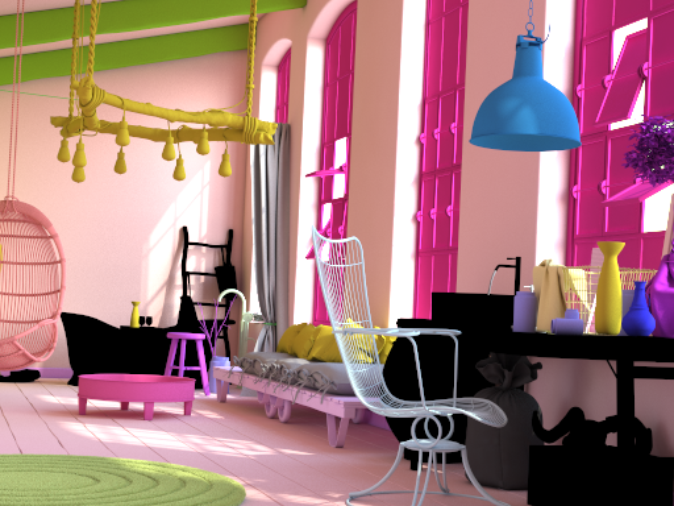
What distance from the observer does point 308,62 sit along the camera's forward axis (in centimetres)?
1145

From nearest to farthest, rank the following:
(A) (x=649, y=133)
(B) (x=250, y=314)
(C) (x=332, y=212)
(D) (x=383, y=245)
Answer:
(A) (x=649, y=133), (D) (x=383, y=245), (C) (x=332, y=212), (B) (x=250, y=314)

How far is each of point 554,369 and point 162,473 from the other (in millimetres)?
2224

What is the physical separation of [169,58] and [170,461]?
7.57 m

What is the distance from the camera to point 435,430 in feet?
22.0

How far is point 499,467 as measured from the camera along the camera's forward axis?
5.84 m

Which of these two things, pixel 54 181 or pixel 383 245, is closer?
pixel 383 245

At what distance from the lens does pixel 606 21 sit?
21.4 feet

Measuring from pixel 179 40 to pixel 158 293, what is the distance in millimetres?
2835

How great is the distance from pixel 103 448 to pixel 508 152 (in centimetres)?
299

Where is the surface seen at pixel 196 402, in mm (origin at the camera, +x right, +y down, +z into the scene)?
(-1243, 1329, 10381)

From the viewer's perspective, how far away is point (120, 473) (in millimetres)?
5491

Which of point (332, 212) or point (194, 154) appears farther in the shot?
point (194, 154)

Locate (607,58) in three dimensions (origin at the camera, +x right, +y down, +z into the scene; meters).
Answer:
(1.50, -1.07, 6.44)

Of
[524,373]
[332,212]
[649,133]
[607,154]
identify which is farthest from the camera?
[332,212]

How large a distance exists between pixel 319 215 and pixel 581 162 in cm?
497

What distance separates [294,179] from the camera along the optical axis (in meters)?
11.6

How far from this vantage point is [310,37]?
1146 cm

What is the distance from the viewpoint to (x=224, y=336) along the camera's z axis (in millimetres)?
13055

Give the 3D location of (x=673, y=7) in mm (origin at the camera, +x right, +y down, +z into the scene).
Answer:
(1695, -1236, 5866)

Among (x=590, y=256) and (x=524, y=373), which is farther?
(x=590, y=256)

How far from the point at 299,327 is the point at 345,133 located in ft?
6.79

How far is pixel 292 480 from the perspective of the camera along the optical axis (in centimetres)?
588
